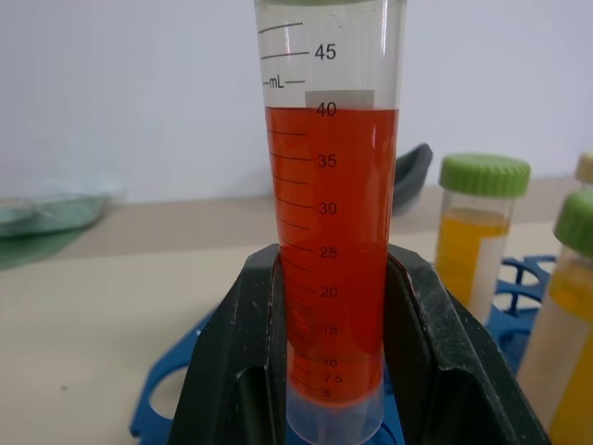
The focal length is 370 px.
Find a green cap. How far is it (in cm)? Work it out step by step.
Pixel: (470, 173)
Opposite edges: (440, 171), (528, 179)
Apparent size = √((528 - 440)² + (179 - 171)²) = 88 px
True size ≈ 3.4 cm
Depth = focal length × true size / apparent size = 370 × 3.4 / 88 = 14.3 cm
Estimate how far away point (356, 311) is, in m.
0.08
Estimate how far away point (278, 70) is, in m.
0.07
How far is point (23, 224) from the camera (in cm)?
37.9
